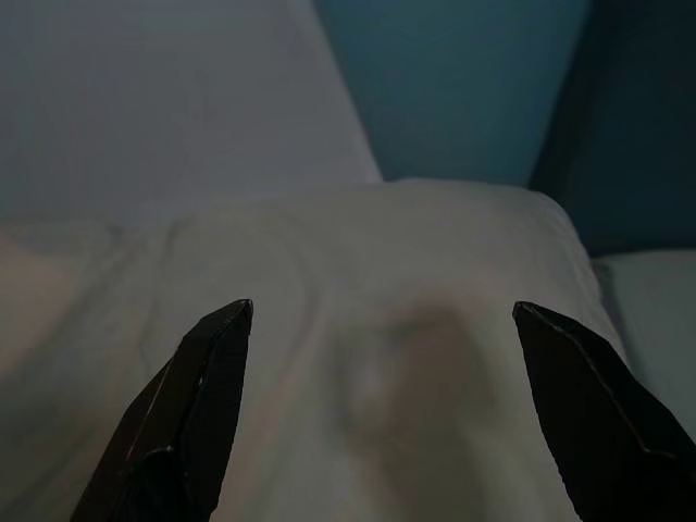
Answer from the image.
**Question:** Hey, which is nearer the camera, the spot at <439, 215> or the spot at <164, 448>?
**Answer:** Going with the spot at <164, 448>.

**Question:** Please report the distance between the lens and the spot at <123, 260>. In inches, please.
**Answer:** Roughly 13.7 inches from the viewpoint.

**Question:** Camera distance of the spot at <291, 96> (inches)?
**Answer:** Approximately 15.8 inches.

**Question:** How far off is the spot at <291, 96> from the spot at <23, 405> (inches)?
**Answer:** About 12.2 inches.

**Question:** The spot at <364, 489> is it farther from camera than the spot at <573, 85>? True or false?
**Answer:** false

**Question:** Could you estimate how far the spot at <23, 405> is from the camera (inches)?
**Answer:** It's 11.1 inches away.

